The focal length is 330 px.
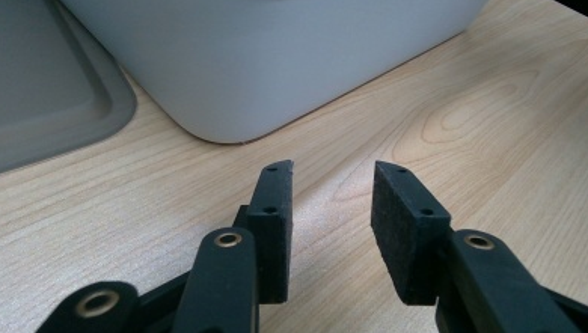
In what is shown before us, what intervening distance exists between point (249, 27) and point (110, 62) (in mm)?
108

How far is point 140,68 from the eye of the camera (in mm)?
151

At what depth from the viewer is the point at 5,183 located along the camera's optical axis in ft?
0.408

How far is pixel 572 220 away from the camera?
0.556ft

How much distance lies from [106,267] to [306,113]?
0.119 metres

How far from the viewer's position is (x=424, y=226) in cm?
7.1

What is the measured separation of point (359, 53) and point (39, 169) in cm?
15.4

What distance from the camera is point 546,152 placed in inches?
8.03

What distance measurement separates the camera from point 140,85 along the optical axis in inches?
6.51

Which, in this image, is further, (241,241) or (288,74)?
(288,74)

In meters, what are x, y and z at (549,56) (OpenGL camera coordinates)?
(0.243, 0.105, -0.304)

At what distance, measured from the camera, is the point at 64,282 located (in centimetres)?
10.7

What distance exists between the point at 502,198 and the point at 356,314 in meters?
0.109

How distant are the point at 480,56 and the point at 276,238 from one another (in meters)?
0.282

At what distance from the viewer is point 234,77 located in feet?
0.407

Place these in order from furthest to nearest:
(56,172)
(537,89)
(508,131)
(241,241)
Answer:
(537,89), (508,131), (56,172), (241,241)

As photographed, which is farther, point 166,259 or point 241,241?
point 166,259

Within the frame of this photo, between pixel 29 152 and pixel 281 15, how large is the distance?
0.376 ft

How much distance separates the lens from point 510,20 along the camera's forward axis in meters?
0.347

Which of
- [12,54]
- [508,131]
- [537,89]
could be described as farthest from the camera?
[537,89]

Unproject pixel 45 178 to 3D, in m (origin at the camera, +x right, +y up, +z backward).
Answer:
(-0.097, -0.005, -0.129)

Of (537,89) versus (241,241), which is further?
(537,89)

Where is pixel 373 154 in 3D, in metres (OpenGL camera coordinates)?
(0.042, 0.006, -0.173)
